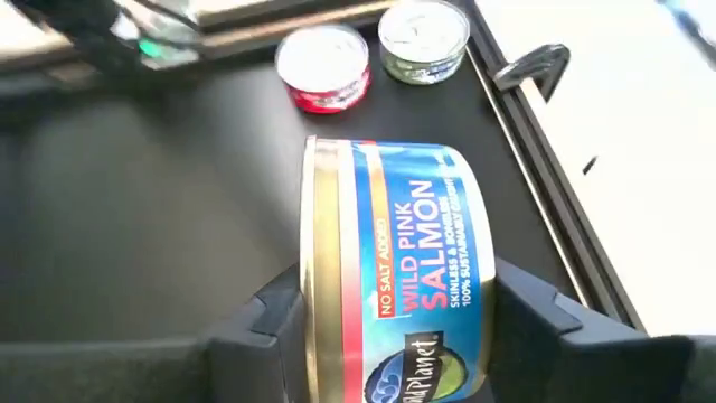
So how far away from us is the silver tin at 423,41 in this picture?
345 mm
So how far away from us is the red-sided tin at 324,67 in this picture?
336 mm
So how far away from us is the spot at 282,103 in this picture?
366 mm
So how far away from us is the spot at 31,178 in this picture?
354 mm
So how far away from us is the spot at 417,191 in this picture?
88 mm
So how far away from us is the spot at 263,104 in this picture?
368 mm
